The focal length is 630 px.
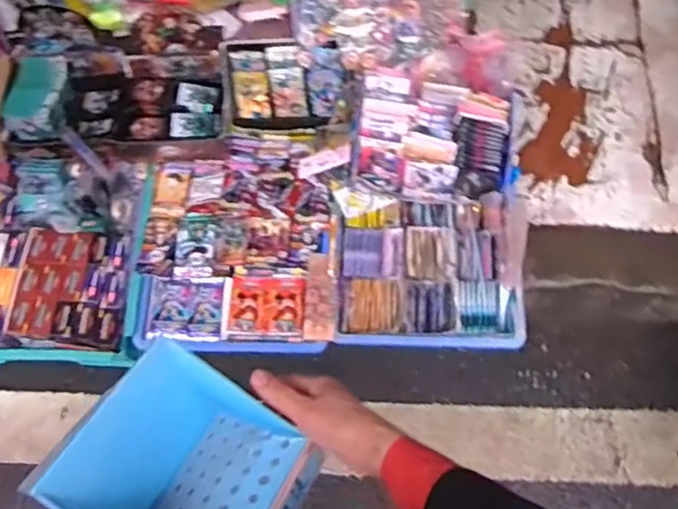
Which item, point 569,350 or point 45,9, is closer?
point 45,9

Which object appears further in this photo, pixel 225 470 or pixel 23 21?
pixel 23 21

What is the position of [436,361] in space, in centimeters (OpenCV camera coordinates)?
(21.8, 23.8, 140.1)

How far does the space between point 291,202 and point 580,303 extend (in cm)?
65.5

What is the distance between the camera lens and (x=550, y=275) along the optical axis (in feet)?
4.394

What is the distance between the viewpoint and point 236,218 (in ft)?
4.230

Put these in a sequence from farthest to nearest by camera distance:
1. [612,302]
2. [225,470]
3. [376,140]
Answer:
1. [612,302]
2. [376,140]
3. [225,470]

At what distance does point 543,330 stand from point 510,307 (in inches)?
9.99

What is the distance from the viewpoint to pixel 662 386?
139.8 cm

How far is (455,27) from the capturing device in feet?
3.825

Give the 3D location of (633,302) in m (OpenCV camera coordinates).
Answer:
(0.635, 0.105, 1.353)

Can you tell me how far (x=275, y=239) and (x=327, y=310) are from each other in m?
0.182

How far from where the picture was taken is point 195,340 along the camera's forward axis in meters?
1.225

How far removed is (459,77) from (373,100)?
0.172 metres

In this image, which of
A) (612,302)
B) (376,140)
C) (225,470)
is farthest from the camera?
(612,302)

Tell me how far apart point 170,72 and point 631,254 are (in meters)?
1.049

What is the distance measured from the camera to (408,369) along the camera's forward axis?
1392 mm

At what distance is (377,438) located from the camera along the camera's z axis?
1.610 ft

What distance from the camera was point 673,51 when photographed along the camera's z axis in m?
1.521

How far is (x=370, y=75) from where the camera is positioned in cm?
125.9

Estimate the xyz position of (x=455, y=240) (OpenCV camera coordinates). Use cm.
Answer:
(23.0, -2.7, 123.9)

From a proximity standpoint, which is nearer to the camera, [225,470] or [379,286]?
[225,470]

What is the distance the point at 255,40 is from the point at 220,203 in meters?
0.330
